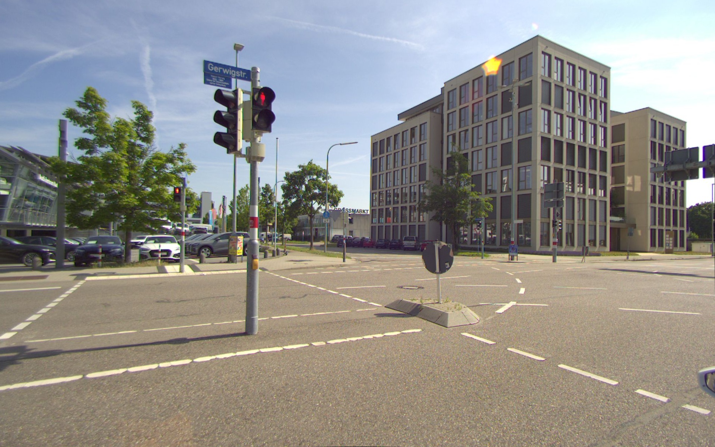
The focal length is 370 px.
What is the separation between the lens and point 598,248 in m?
50.2

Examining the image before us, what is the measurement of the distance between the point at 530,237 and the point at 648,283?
37.0 meters

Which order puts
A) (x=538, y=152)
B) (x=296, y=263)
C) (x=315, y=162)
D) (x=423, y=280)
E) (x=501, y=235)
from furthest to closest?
1. (x=501, y=235)
2. (x=538, y=152)
3. (x=315, y=162)
4. (x=296, y=263)
5. (x=423, y=280)

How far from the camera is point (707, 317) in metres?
6.69

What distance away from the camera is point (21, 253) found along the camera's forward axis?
1638cm

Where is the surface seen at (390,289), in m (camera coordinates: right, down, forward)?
(0.75, 1.52, 9.17)

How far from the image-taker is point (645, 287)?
10695 millimetres

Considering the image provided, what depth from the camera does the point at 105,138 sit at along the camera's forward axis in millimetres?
13745

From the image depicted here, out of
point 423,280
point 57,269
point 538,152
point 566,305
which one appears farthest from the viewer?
point 538,152

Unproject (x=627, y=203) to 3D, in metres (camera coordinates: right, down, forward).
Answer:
(45.59, -3.62, 62.54)

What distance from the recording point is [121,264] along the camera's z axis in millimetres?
14502

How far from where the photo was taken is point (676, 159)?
22.1 m

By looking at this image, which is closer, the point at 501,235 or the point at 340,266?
the point at 340,266

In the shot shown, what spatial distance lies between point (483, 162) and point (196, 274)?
48312 millimetres

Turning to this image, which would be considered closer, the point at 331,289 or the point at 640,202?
the point at 331,289

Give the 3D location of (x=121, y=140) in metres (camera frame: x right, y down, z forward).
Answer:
(-9.13, -3.13, 14.05)

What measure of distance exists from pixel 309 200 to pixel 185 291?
84.2 feet

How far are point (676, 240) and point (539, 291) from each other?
259ft

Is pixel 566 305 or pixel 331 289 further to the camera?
pixel 331 289

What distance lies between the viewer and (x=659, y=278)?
43.7 feet

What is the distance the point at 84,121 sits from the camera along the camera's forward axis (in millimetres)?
14078

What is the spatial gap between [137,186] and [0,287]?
750cm

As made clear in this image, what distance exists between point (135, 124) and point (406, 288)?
46.2 ft
